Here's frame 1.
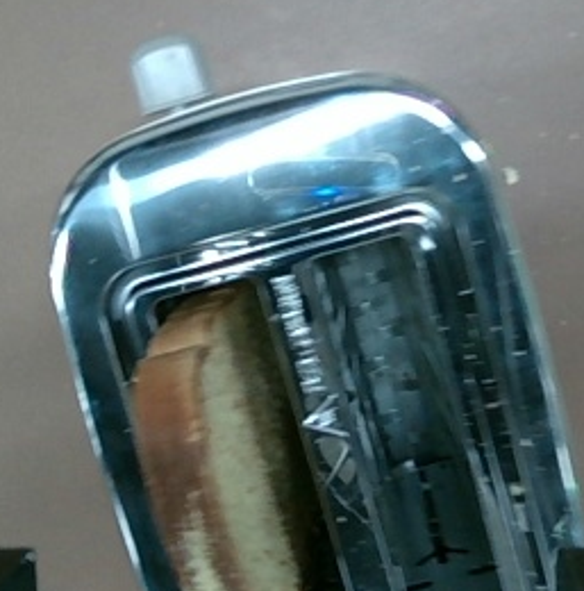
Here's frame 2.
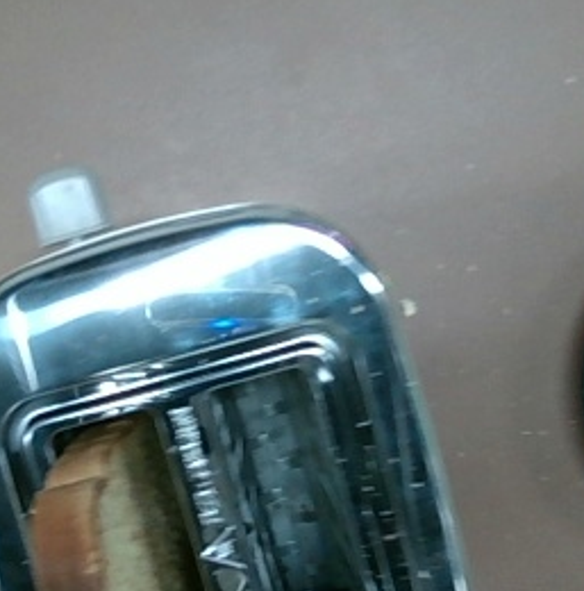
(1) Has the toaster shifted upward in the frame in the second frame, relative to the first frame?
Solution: No.
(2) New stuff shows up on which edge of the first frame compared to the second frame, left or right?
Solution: Left.
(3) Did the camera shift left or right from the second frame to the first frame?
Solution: Left.
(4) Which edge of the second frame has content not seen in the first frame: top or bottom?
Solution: Top.
